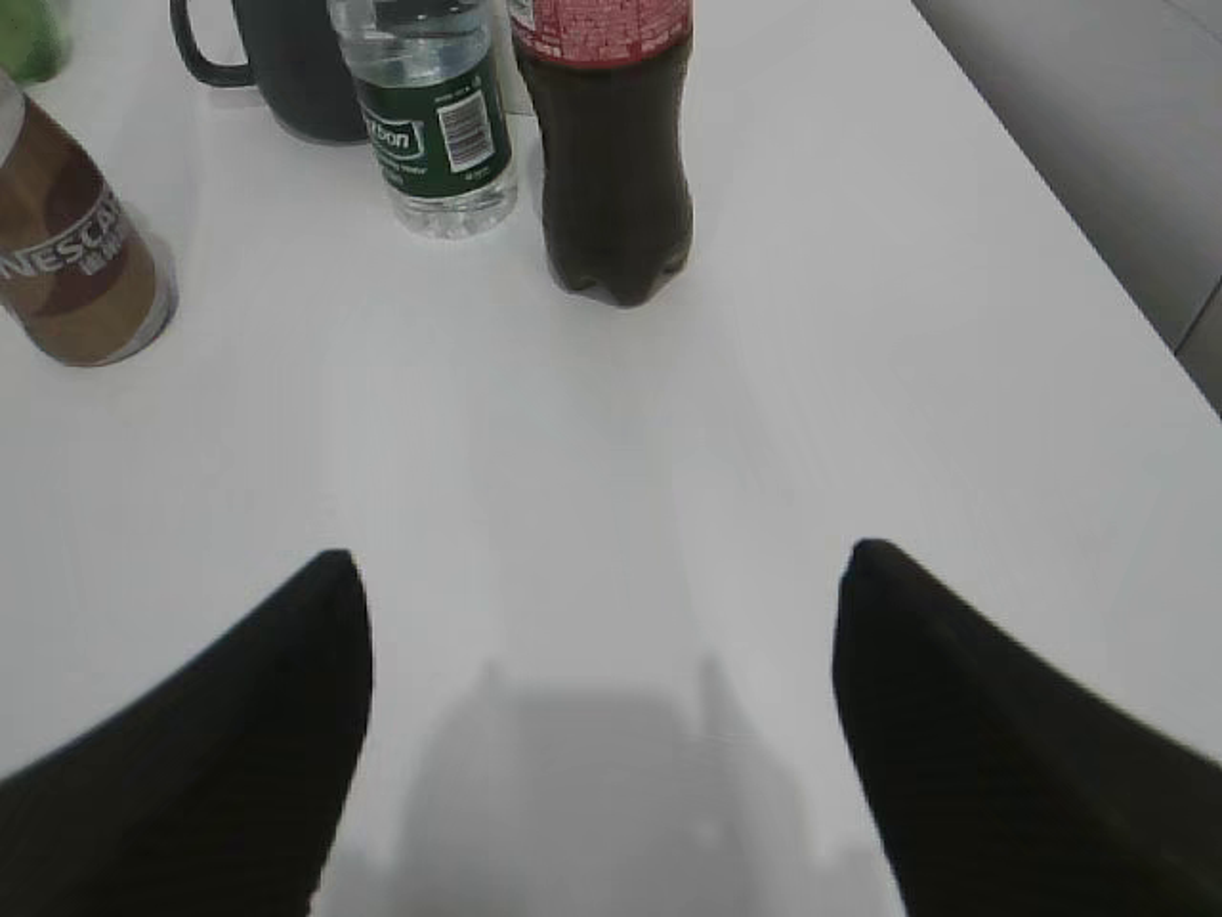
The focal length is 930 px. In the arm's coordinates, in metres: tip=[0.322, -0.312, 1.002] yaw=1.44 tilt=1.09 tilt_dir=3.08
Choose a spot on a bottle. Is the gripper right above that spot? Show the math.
Bottle: pixel (77, 237)
Spot straight below the gripper: (676, 883)
Offset right in the picture ≈ -0.187 m
Offset up in the picture ≈ 0.197 m
Picture right, in the arm's axes = (cos(yaw), sin(yaw)) = (cos(1.44), sin(1.44)) = (0.130, 0.991)
Picture up, in the arm's axes = (-sin(yaw), cos(yaw)) = (-0.991, 0.130)
Move = offset right × picture right + offset up × picture up = -0.187 × (0.130, 0.991) + 0.197 × (-0.991, 0.130) = (-0.220, -0.160) m
Goal = tip + move = (0.322, -0.312) + (-0.220, -0.160) = (0.102, -0.472) m
Distance to move = √((-0.220)² + (-0.160)²) = 0.272 m
Lined up (within 0.02 m)? 0.272 ≥ 0.02, so no
